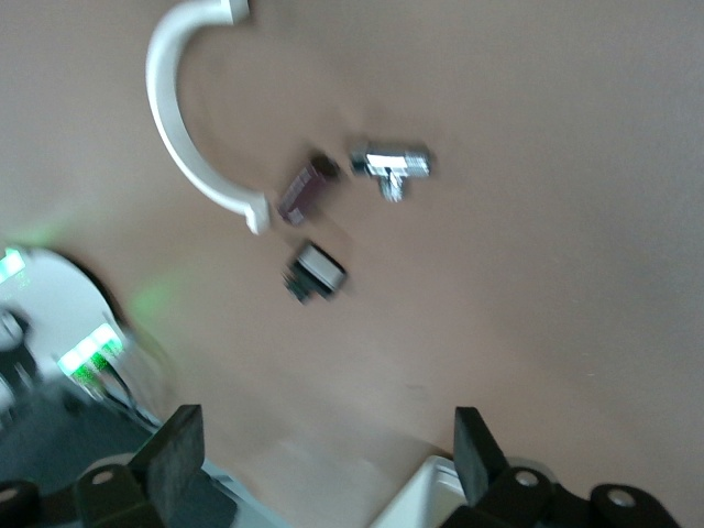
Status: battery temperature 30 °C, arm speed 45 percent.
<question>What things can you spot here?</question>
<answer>Chrome T-piece, dark cylinder, small dark object, curved white piece, green-lit device, black gripper parts</answer>
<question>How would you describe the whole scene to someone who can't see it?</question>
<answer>A smooth beige-brown surface holds a shiny T-shaped metal piece, a small dark reddish-brown cylinder, a small dark object with a pale face and a curved white piece. On the left is a round white device with glowing green lights. Black gripper parts reach in along the bottom.</answer>
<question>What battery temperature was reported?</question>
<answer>The reported battery temperature is 30 °C.</answer>
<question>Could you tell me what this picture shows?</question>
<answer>It shows a few small objects, including a shiny metal T-shaped piece, lying on a plain beige-brown surface, with dark gripper parts along the bottom edge.</answer>
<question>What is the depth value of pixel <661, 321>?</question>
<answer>Around 331 millimeters.</answer>
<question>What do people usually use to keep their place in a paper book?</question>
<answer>A bookmark</answer>
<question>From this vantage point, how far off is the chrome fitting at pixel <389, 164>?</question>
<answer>Around 313 millimeters.</answer>
